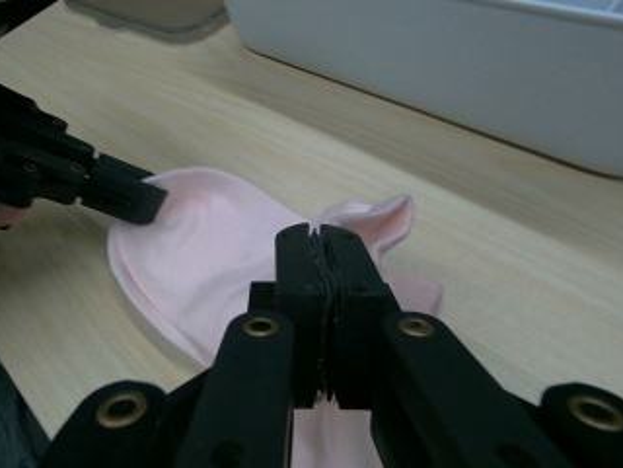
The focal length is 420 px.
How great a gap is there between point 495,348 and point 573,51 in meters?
0.120

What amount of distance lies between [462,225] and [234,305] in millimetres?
115

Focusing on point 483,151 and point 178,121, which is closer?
point 483,151

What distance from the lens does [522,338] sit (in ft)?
0.580

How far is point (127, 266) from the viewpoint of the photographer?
21.1 centimetres

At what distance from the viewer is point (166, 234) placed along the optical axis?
0.222 m

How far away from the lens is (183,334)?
19.1 cm

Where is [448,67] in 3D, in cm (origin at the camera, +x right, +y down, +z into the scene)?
(6.8, -8.3, 21.6)

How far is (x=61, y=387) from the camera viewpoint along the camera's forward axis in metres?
0.192

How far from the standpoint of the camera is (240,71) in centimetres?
31.3

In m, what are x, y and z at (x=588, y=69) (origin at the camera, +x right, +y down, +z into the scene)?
(0.108, -0.064, 0.173)

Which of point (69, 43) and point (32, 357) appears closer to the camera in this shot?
point (32, 357)

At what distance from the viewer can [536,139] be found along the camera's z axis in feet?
0.715

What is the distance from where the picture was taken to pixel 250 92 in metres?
0.297

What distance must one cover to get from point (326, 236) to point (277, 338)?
3.8 cm

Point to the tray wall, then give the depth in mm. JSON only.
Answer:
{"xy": [487, 78], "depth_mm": 207}

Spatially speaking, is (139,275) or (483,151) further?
(483,151)

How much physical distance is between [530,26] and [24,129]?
230 millimetres
